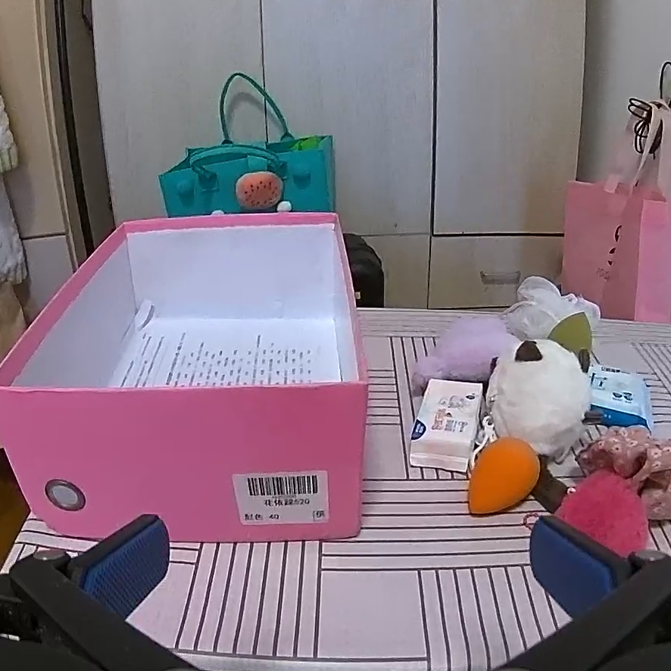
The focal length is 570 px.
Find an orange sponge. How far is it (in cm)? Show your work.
Position in the image: (507, 472)
Endpoints: (504, 437), (504, 510)
Apparent span = 510 − 437 = 73 px
Actual span ≈ 4.6 cm
Depth = focal length × actual span ÷ apparent span = 570 × 4.6 ÷ 73 = 35.9 cm
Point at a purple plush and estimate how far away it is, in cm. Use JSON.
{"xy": [464, 353], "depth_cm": 44.2}
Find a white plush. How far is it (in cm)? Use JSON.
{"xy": [540, 401], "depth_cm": 35.6}
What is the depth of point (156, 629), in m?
0.268
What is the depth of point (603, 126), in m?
1.042
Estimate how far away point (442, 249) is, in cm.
125.8
